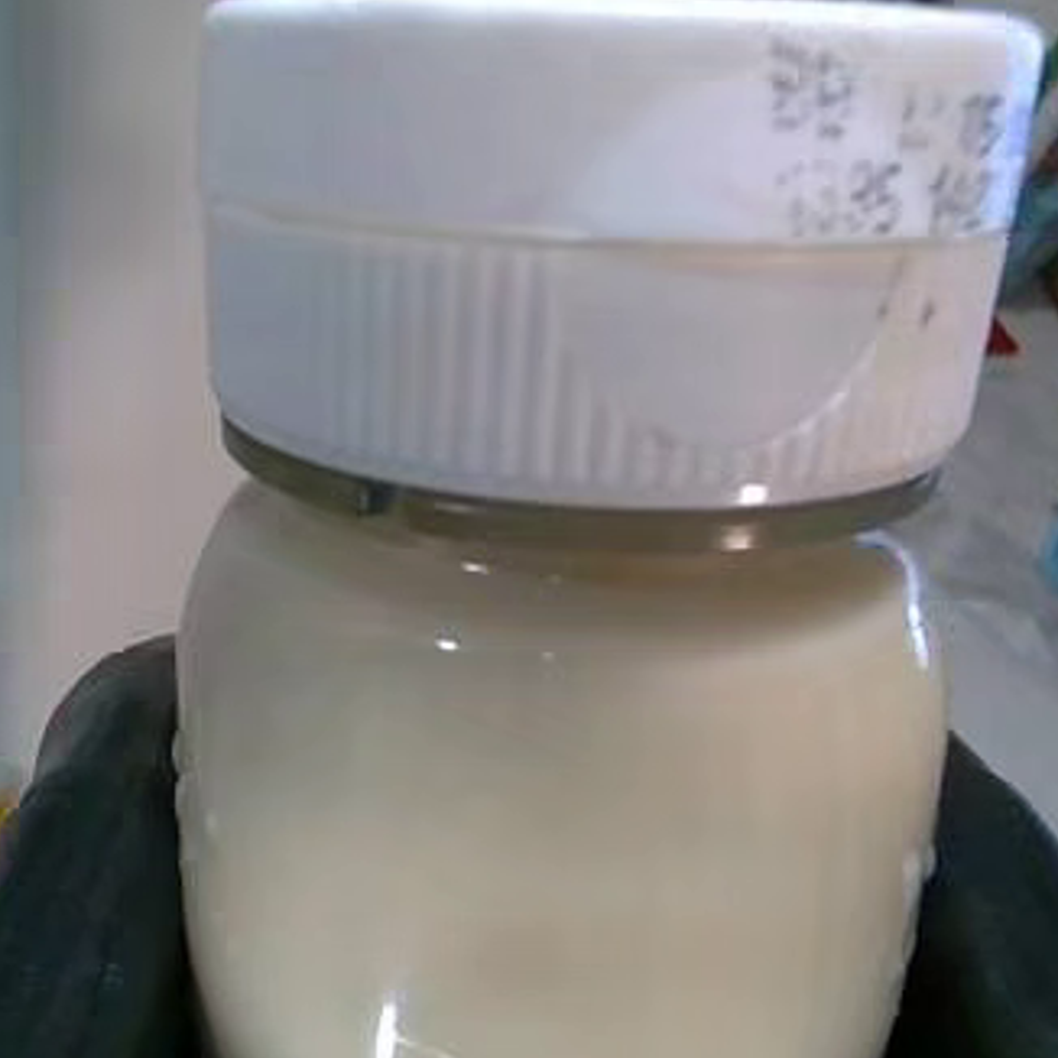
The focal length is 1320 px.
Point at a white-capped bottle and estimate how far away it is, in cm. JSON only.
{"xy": [602, 287], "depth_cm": 5.6}
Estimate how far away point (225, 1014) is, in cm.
6.5
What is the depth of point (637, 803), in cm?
5.8
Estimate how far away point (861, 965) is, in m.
0.063
